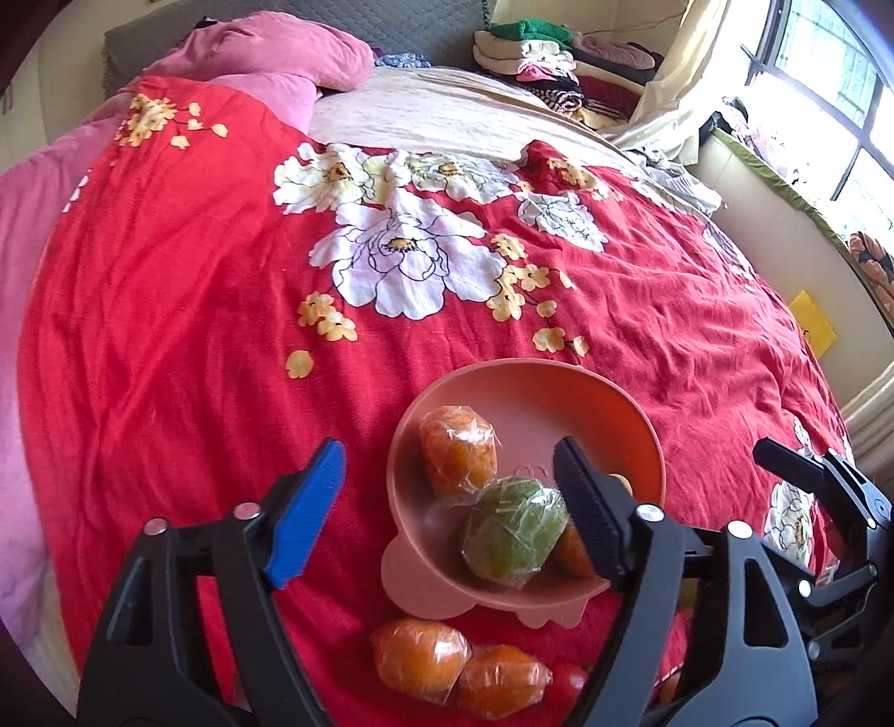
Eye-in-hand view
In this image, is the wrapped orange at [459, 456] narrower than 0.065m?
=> yep
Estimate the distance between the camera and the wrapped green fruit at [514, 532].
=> 0.130m
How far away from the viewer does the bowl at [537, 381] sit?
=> 0.193m
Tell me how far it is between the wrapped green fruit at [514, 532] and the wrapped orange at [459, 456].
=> 0.041m
